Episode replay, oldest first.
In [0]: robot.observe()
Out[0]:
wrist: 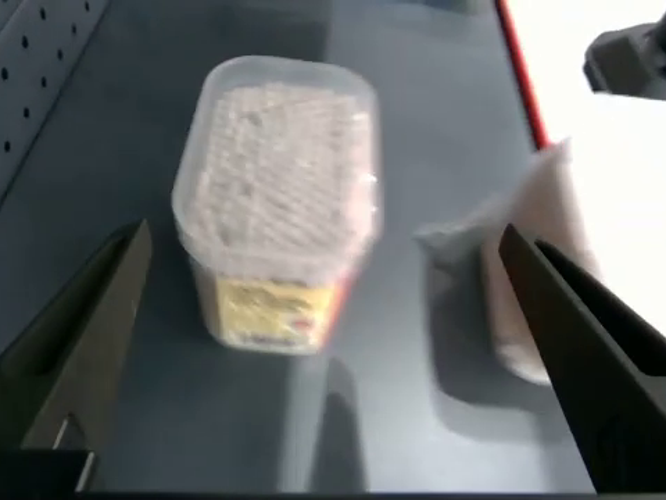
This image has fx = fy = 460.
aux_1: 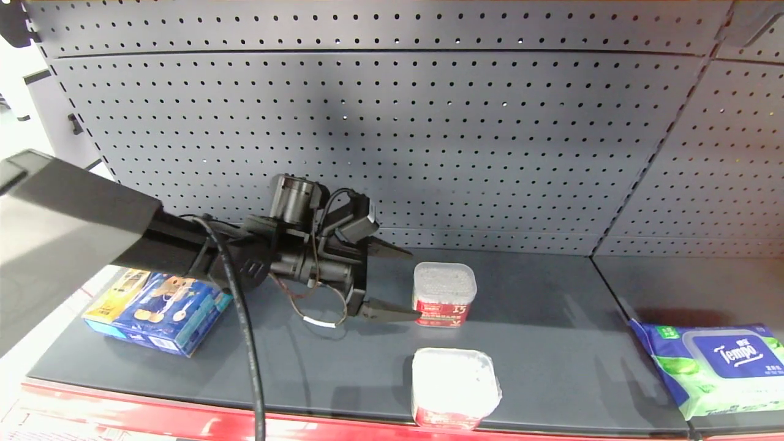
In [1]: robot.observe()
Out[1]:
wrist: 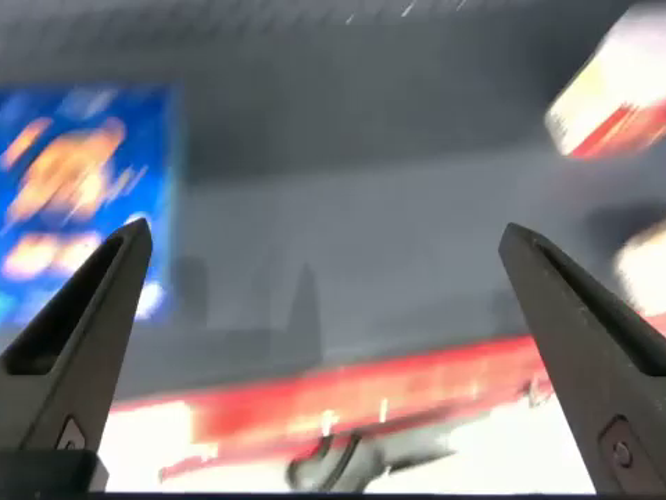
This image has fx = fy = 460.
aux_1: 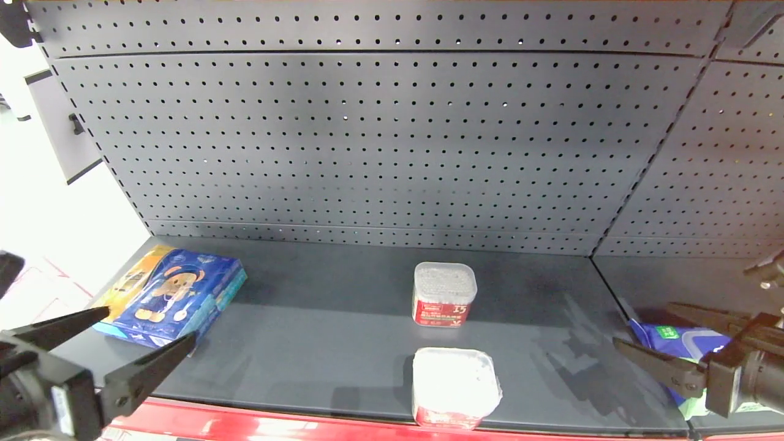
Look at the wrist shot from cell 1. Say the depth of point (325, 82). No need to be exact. 0.39 metres
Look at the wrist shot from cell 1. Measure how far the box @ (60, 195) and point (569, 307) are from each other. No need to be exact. 0.27 metres
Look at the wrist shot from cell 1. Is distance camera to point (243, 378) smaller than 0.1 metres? Nope
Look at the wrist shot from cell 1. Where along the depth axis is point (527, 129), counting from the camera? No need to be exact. 0.39 metres
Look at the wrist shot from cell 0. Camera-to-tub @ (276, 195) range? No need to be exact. 0.14 metres
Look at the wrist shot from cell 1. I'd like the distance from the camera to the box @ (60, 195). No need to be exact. 0.26 metres
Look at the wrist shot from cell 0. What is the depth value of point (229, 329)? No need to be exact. 0.18 metres
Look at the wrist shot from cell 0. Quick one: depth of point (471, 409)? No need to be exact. 0.20 metres
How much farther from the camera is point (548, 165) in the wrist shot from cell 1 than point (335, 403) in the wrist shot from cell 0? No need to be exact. 0.19 metres
